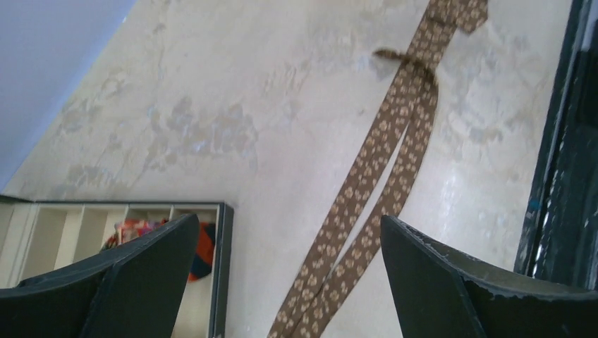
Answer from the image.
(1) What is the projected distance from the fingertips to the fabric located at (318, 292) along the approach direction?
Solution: The fabric located at (318, 292) is 61 mm ahead.
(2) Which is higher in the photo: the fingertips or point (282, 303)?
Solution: In the photo, the fingertips appear higher than point (282, 303).
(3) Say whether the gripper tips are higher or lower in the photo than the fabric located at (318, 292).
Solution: The gripper tips are higher in the photo.
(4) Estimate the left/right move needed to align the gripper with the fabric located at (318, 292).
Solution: 27 mm right or so.
